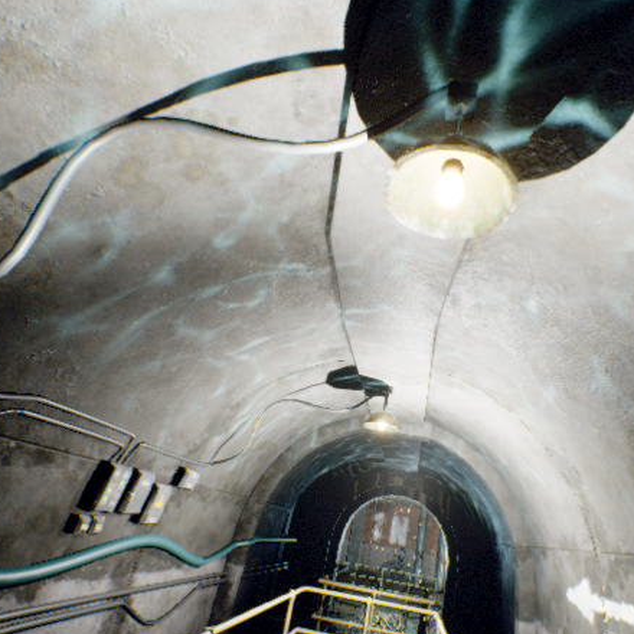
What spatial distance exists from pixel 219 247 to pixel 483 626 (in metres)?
10.4

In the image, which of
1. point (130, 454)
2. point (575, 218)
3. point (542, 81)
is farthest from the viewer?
point (130, 454)

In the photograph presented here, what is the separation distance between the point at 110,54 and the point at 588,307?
2626 millimetres

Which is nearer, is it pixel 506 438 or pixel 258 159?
pixel 258 159

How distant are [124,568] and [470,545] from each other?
1064 cm

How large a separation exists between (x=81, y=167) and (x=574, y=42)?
2005 mm

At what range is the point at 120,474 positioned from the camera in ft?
13.0

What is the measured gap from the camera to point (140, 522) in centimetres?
443

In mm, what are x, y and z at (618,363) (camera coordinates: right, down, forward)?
(1903, 295, 2687)

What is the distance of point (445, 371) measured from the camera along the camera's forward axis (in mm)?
4858

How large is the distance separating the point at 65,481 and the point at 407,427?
4.89 m

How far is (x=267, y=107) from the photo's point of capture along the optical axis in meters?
2.22

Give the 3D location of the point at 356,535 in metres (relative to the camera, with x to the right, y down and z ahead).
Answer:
(2.35, 12.88, 25.80)

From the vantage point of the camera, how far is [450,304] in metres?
3.60

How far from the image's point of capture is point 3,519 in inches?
124

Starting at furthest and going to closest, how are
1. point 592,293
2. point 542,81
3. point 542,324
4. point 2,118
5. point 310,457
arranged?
1. point 310,457
2. point 542,324
3. point 592,293
4. point 2,118
5. point 542,81

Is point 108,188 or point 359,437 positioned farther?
point 359,437

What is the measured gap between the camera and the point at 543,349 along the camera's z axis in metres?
3.28

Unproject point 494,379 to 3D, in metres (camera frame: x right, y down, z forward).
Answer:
(1.75, 0.62, 4.30)

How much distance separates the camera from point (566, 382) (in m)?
3.30

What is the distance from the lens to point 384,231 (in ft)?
9.17

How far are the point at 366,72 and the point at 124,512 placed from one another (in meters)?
3.96
